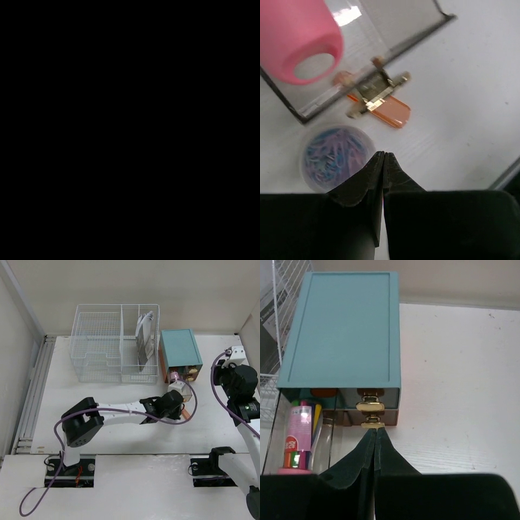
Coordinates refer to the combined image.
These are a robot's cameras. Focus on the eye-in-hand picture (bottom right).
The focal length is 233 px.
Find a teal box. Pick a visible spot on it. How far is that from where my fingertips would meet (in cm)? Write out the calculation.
Where the fingertips would meet: pixel (377, 432), depth ≈ 14.9 cm
Teal box: pixel (343, 325), depth ≈ 34.8 cm
Forward = object depth − fingertip depth = 34.8 − 14.9 = 19.9 cm
Right of the fingertips ≈ -5.8 cm
Down from the fingertips ≈ -13.6 cm
Total distance = √(forward² + right² + down²) = √(19.9² + (-5.8)² + (-13.6)²) = 24.8 cm
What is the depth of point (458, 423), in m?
0.43
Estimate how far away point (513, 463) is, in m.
0.40
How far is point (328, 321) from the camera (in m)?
0.35
